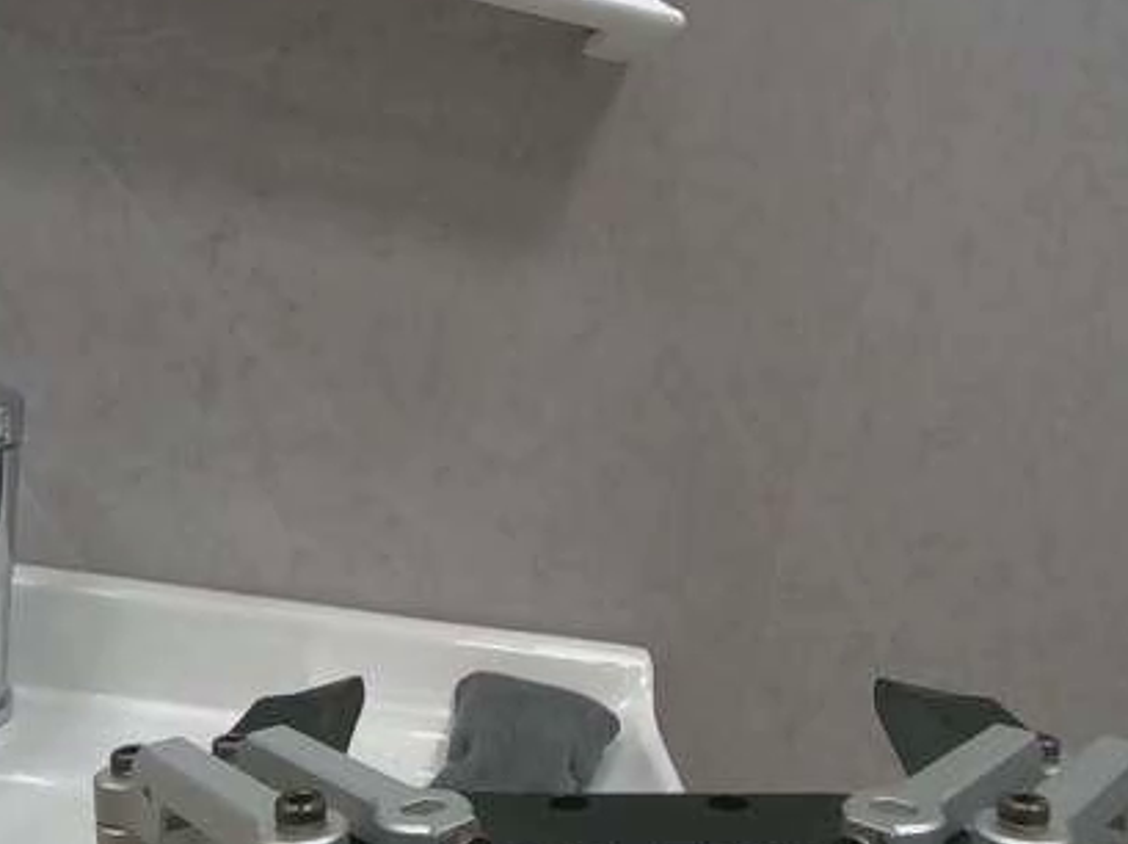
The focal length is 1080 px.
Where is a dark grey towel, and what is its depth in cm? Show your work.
Location: (522, 735)
Edges: (453, 726), (600, 761)
Span in the image = √((600 − 453)² + (761 − 726)²) = 151 px
Real span ≈ 8.8 cm
Distance = focal length × real span / span in the image = 1080 × 8.8 / 151 = 62.9 cm
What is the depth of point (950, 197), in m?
0.69
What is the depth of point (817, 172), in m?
0.68
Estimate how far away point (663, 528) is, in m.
0.72
